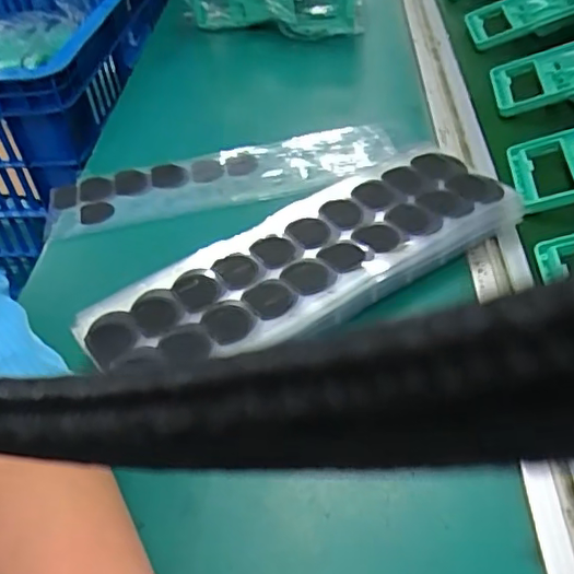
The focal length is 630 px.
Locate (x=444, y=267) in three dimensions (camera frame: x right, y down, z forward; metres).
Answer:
(0.101, -0.011, 0.403)

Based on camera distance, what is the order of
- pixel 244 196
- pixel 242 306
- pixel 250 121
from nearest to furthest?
pixel 242 306 → pixel 244 196 → pixel 250 121

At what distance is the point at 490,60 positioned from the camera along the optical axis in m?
0.654

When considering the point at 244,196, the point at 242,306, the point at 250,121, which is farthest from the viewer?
the point at 250,121

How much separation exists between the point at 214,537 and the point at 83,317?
0.155 m

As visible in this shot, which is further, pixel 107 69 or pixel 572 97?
pixel 107 69

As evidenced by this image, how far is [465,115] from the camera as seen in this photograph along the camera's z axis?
676 mm

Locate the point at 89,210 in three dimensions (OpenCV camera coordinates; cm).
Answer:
(-16.0, -6.0, 51.6)

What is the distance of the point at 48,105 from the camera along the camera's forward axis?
24.65 inches

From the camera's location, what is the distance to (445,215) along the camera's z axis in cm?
41.2

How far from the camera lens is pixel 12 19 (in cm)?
104.2

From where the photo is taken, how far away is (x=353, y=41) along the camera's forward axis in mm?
725

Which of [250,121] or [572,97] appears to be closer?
[572,97]

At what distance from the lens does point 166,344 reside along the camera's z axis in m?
0.350

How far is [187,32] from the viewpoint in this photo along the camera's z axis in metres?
0.804

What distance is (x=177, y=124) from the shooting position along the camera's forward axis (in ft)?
2.573

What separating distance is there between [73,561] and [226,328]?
16.3 centimetres

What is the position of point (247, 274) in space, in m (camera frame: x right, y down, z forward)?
(-0.024, -0.006, 0.387)

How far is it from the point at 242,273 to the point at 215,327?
4.9cm

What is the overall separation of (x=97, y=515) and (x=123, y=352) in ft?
0.415

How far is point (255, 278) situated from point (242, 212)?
0.390ft

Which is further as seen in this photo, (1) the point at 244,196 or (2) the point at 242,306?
(1) the point at 244,196

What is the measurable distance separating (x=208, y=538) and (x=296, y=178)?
11.81 inches
